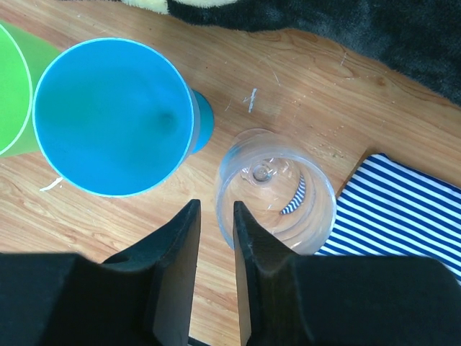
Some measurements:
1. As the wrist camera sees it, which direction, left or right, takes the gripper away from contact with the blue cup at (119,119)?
right
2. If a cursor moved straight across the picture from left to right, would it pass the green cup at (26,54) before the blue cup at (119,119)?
yes
